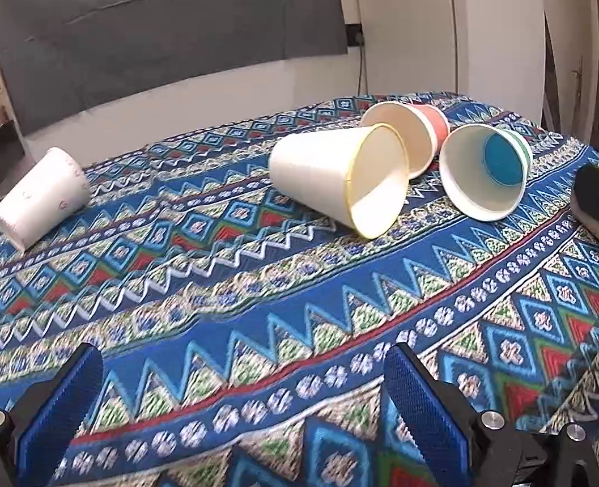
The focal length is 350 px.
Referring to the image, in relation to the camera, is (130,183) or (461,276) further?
(130,183)

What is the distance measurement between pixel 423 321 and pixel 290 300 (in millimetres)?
77

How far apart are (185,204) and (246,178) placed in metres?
0.068

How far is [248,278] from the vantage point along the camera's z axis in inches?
8.53

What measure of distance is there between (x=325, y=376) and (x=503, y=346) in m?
0.099

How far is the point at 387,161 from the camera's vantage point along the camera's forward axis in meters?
0.247

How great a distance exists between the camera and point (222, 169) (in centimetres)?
35.9

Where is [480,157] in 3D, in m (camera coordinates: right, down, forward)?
(0.159, -0.073, 0.267)

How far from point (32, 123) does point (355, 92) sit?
114.2 cm

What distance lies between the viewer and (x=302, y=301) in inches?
7.80

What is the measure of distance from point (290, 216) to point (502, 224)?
174mm

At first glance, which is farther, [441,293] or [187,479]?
[441,293]

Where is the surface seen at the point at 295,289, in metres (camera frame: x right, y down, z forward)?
(-0.002, 0.027, 0.207)

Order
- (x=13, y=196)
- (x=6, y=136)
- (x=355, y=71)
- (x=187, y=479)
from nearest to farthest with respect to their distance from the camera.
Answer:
(x=187, y=479), (x=13, y=196), (x=6, y=136), (x=355, y=71)

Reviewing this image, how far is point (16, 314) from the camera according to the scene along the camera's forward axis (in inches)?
7.48

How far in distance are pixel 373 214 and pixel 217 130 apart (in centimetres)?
30.6

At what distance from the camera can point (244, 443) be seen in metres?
0.129

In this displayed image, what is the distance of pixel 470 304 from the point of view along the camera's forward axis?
18.5 centimetres

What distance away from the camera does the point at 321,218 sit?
0.268 m

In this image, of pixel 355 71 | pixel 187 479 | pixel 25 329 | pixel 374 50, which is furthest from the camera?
pixel 355 71

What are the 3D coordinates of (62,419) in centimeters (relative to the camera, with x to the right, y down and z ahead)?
(-6.1, 4.7, 6.8)

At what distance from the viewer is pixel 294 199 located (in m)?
0.272

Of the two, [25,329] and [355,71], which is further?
[355,71]
